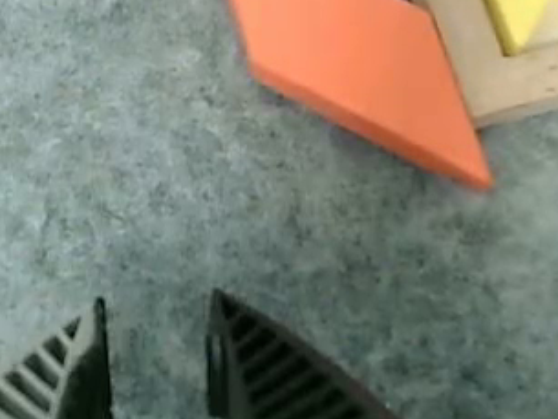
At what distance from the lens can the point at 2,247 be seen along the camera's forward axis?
0.15 metres

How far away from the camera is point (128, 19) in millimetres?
166

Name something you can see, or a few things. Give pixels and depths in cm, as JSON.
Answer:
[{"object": "orange parallelogram", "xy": [359, 50], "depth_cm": 15.7}]

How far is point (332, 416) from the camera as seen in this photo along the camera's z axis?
0.325 ft

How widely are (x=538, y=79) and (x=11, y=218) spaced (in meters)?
0.10

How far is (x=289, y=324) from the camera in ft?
0.50

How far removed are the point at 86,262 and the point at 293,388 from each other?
63 mm

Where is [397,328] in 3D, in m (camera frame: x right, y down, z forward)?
(0.021, 0.022, 0.153)

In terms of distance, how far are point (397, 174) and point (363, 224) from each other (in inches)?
0.47

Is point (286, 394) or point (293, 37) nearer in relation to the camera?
point (286, 394)

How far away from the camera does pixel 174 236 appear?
0.15 m

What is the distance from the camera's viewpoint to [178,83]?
0.536 ft

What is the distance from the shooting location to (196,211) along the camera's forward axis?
157 millimetres

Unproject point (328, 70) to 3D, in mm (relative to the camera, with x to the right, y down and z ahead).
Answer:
(9, -26, 155)

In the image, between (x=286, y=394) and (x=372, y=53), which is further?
(x=372, y=53)

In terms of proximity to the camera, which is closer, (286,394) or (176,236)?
(286,394)

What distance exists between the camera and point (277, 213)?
0.16 m

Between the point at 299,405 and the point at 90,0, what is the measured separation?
0.10 metres
